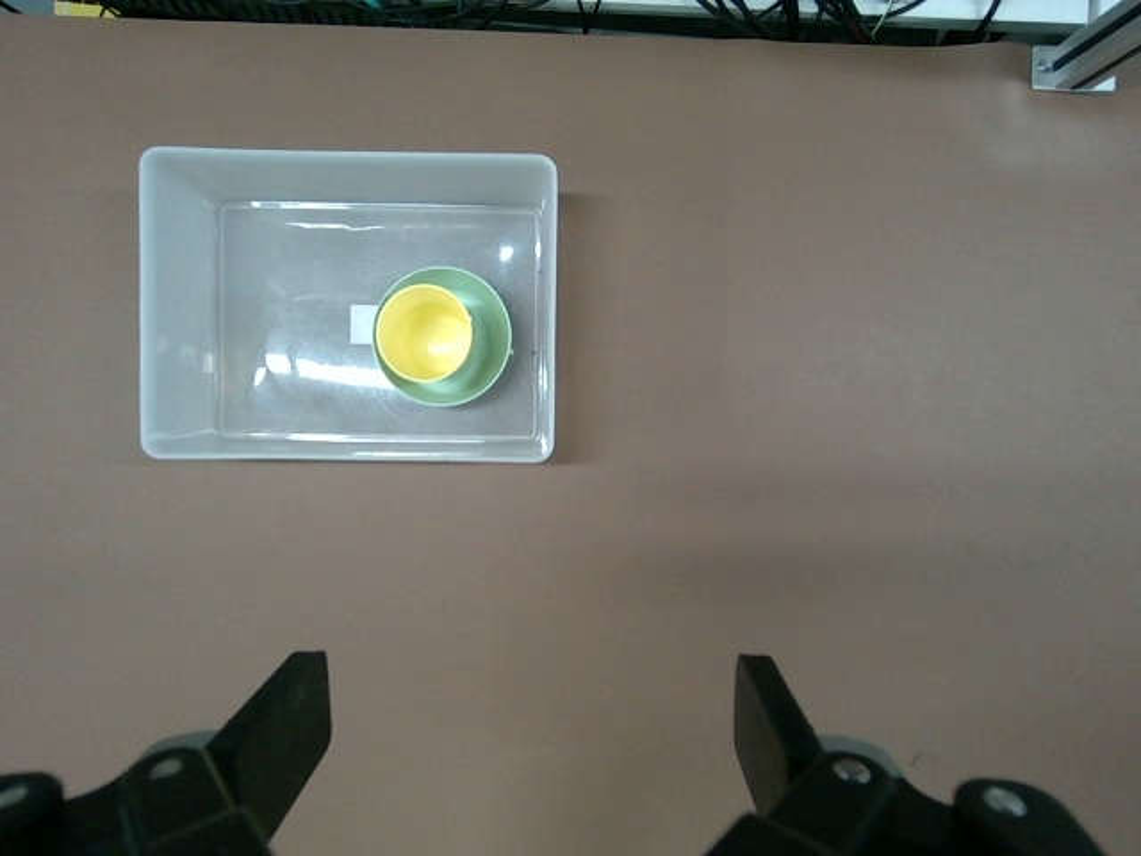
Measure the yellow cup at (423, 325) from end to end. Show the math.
Physical size ≈ 7.8 cm
Edge pixels: (423, 284), (423, 382)
Size in the image = 382 − 284 = 98 px
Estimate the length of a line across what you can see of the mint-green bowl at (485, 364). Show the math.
Physical size ≈ 12.0 cm
Edge pixels: (442, 266), (442, 405)
Size in the image = 405 − 266 = 139 px
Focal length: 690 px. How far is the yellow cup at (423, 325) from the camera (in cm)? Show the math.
Depth = focal length × physical size / size in the image = 690 × 7.8 / 98 = 54.9 cm
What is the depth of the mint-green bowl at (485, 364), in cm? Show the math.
Depth = focal length × physical size / size in the image = 690 × 12.0 / 139 = 59.6 cm
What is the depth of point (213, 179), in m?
0.575
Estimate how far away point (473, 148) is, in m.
0.632
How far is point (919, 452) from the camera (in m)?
0.657
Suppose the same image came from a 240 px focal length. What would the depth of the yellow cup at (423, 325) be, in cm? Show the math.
Depth = focal length × physical size / size in the image = 240 × 7.8 / 98 = 19.1 cm
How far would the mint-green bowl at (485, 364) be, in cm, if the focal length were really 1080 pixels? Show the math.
Depth = focal length × physical size / size in the image = 1080 × 12.0 / 139 = 93.2 cm
